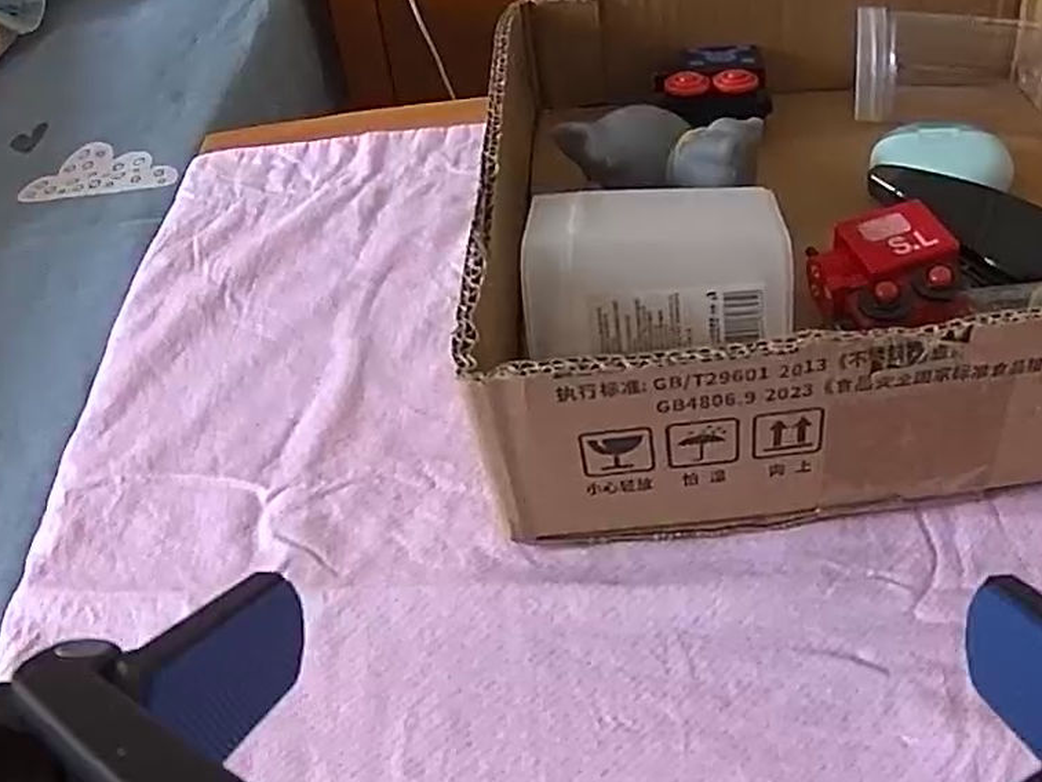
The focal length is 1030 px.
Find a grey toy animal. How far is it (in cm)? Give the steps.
Pixel: (634, 145)
Edge pixels: (557, 147), (760, 144)
Apparent size = √((760 - 557)² + (147 - 144)²) = 203 px
Actual size ≈ 7.5 cm
Depth = focal length × actual size / apparent size = 1030 × 7.5 / 203 = 38.1 cm
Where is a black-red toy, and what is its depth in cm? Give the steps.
Pixel: (711, 83)
Edge pixels: (655, 93), (765, 76)
Apparent size = √((765 - 655)² + (93 - 76)²) = 111 px
Actual size ≈ 4.8 cm
Depth = focal length × actual size / apparent size = 1030 × 4.8 / 111 = 44.5 cm
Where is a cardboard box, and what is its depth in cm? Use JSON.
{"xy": [819, 418], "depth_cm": 27.9}
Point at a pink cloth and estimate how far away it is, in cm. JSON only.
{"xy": [727, 699], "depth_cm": 27.1}
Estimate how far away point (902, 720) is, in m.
0.261
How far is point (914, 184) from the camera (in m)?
0.368
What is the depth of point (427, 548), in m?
0.314
